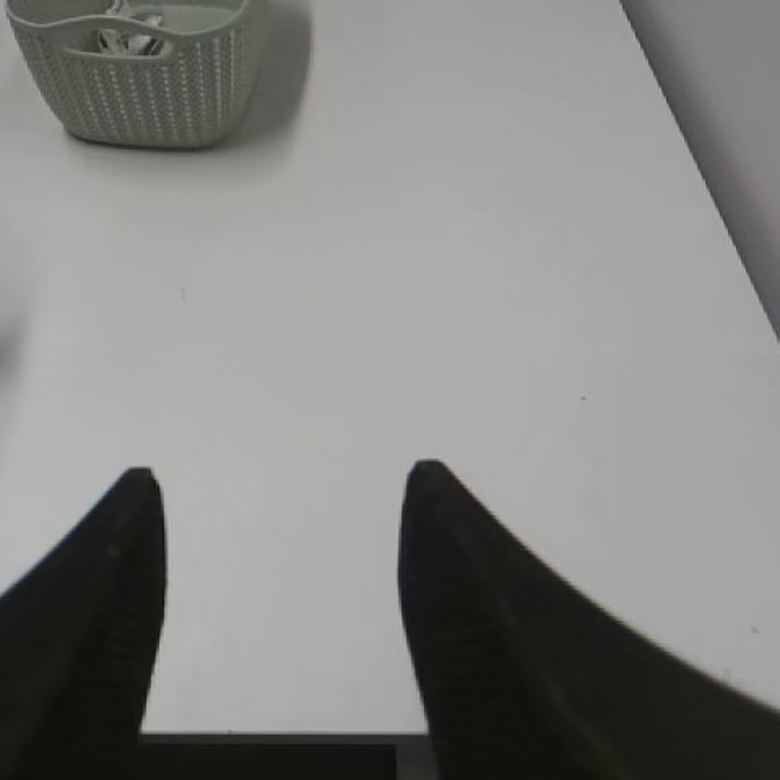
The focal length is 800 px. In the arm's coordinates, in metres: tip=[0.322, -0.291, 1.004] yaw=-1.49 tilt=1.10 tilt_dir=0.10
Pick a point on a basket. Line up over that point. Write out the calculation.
Basket: pixel (174, 98)
Where the gripper would land: below the picture
Gap right in the picture ≈ -0.067 m
Gap up in the picture ≈ 0.373 m
Picture right, in the arm's axes = (cos(yaw), sin(yaw)) = (cos(-1.49), sin(-1.49)) = (0.081, -0.997)
Picture up, in the arm's axes = (-sin(yaw), cos(yaw)) = (0.997, 0.081)
Move = gap right × picture right + gap up × picture up = -0.067 × (0.081, -0.997) + 0.373 × (0.997, 0.081) = (0.366, 0.097) m
Goal = tip + move = (0.322, -0.291) + (0.366, 0.097) = (0.688, -0.194) m
Distance to move = √(0.366² + 0.097²) = 0.379 m
Lined up already (within 0.02 m)? 0.379 ≥ 0.02, so no
